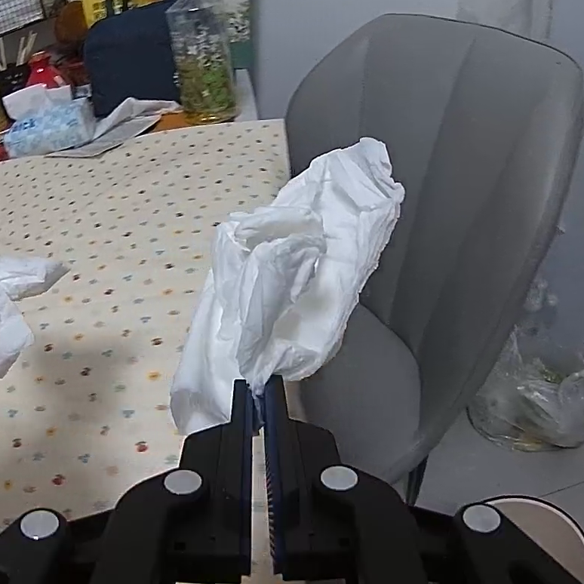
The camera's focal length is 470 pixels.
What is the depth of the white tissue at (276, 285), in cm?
14.8
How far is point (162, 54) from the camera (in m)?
0.69
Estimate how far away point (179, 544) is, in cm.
6.9
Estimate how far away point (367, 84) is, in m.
0.64
